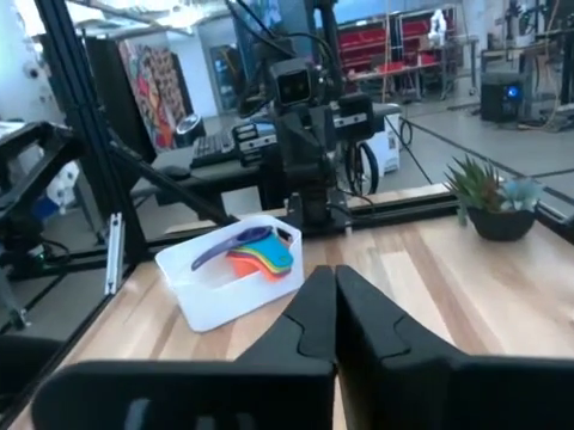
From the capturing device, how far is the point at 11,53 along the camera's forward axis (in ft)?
10.942

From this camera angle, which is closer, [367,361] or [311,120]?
[367,361]

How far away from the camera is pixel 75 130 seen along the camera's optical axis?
26.82 inches

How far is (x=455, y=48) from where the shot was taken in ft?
15.608

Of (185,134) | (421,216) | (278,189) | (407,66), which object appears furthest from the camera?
(407,66)

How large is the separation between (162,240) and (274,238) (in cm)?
33.2

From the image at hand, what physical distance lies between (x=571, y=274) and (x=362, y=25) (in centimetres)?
487.0

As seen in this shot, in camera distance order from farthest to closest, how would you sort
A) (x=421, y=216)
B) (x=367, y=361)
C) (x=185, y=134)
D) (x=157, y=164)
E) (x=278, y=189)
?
(x=185, y=134) → (x=157, y=164) → (x=278, y=189) → (x=421, y=216) → (x=367, y=361)

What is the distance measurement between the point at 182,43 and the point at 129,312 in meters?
4.341

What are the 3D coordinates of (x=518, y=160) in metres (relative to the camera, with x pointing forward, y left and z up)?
(3.537, -2.135, 0.502)

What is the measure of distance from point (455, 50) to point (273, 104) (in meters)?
5.112

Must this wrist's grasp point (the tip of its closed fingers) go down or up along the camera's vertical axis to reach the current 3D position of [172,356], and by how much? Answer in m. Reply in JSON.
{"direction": "down", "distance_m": 0.158}

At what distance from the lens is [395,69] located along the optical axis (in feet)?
16.196

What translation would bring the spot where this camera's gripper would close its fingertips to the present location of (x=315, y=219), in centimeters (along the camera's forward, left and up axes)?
(63.7, -4.2, 1.1)

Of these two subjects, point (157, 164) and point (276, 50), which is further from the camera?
point (157, 164)

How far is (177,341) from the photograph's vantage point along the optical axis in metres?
0.514

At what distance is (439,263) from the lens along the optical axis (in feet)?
1.885

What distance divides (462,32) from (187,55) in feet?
10.795

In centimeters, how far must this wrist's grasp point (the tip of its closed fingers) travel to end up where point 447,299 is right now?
44.0

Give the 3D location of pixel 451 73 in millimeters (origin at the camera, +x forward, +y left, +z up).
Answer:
(4864, -2077, 1790)

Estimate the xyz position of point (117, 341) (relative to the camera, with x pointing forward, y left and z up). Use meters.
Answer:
(0.534, 0.234, -0.174)

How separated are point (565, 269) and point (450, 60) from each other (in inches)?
199.17

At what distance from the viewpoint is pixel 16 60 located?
336.5 cm

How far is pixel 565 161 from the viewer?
330.6cm

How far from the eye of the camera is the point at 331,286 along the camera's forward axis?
9.1cm

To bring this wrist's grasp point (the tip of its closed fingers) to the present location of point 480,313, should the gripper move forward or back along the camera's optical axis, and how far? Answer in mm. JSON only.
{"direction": "forward", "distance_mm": 347}

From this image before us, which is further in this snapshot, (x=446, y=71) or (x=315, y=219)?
(x=446, y=71)
